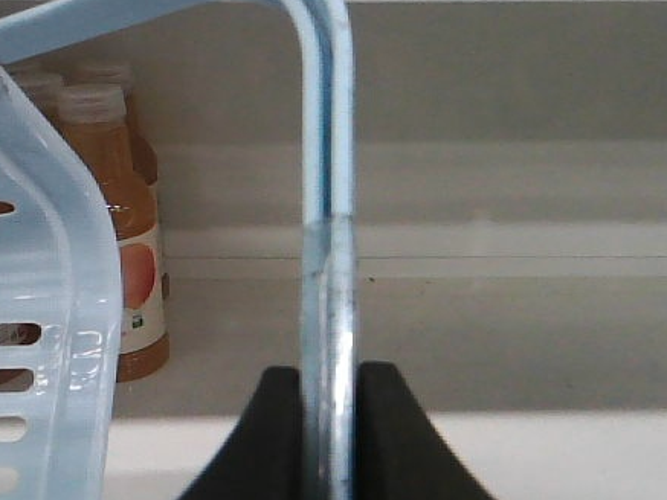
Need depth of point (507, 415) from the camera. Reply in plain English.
Close to 49.4 cm.

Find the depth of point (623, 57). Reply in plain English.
The camera is 54.4 cm from point (623, 57).

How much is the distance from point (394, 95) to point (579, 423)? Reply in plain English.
Around 25.9 cm.

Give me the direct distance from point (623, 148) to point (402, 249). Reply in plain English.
About 19.3 cm.

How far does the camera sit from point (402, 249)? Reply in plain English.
Looks like 63.8 cm.

